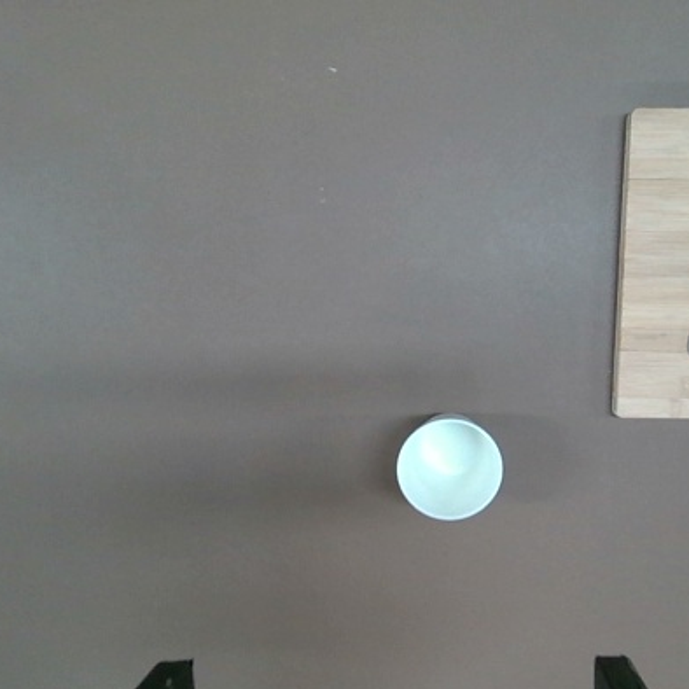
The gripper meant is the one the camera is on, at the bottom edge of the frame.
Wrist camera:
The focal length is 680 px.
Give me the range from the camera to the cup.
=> ~56 centimeters
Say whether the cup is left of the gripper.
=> nope
